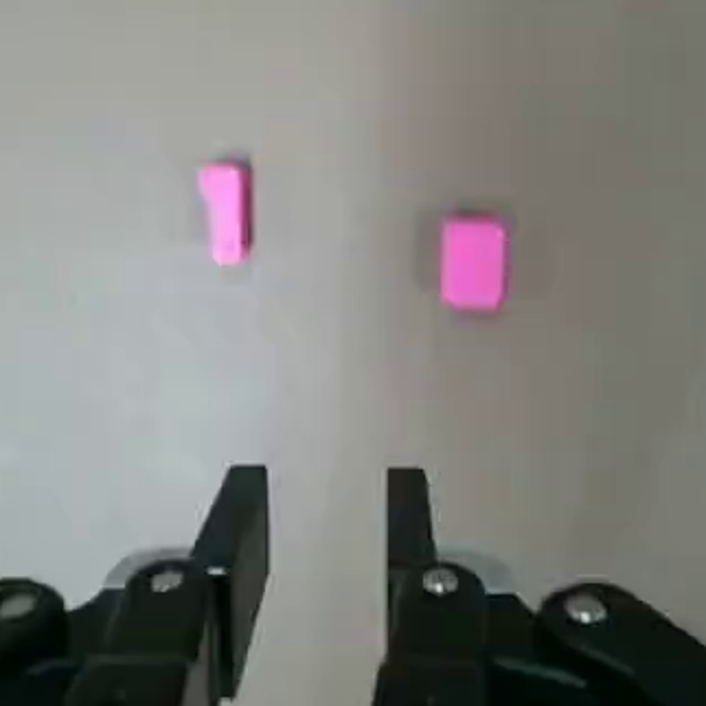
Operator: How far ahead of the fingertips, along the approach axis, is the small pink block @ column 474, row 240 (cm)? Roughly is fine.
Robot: about 18 cm
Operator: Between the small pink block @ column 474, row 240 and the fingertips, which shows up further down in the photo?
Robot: the fingertips
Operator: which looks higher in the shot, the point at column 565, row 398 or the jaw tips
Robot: the point at column 565, row 398
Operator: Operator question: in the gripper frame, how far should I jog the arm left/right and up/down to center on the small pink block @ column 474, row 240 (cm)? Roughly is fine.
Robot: right 4 cm, up 3 cm
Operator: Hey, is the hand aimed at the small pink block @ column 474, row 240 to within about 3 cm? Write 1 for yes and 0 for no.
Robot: 0
